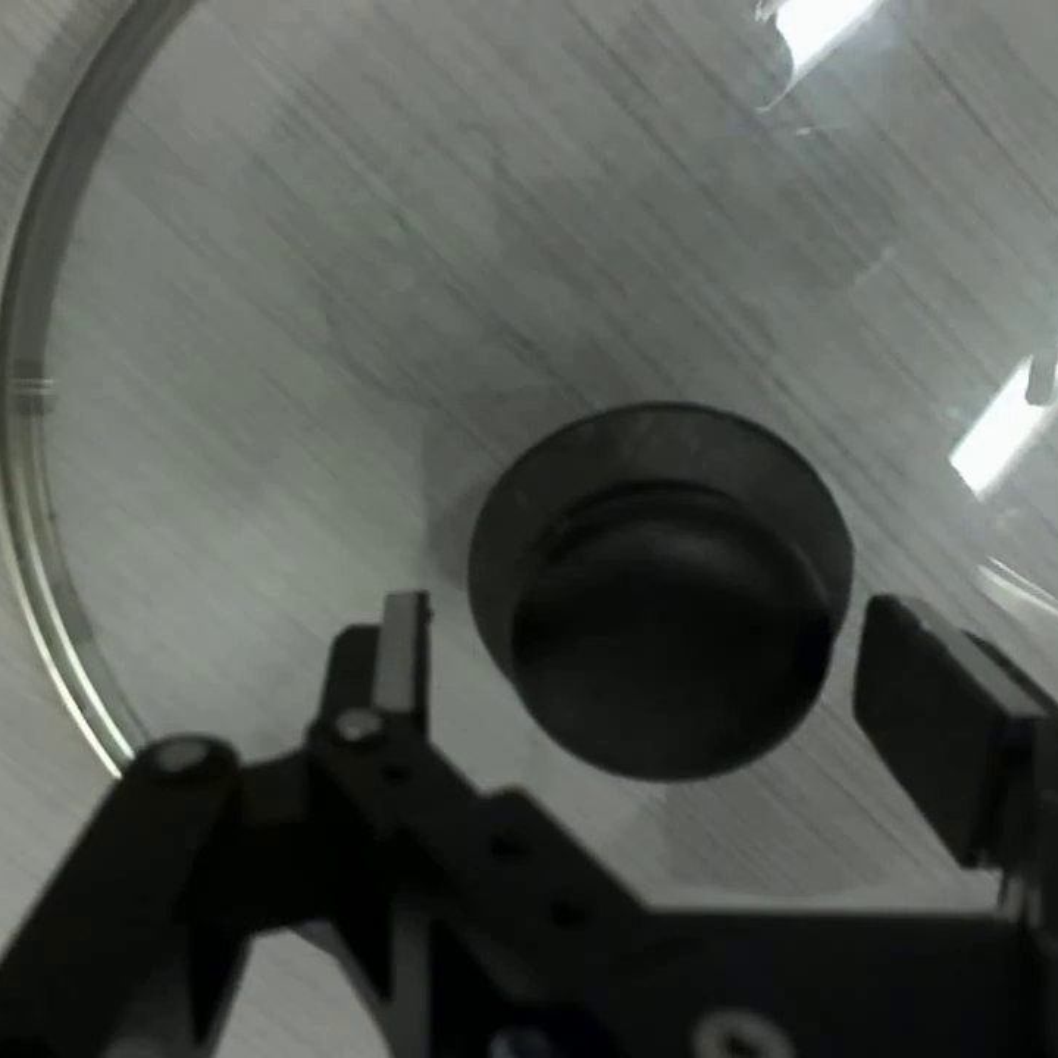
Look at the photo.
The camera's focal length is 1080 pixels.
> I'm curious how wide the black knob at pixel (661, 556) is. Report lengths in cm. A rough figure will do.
6 cm
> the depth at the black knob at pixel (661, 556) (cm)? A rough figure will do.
15 cm
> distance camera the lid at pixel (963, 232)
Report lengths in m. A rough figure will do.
0.18 m
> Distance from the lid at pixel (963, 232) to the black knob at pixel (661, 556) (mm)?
79 mm
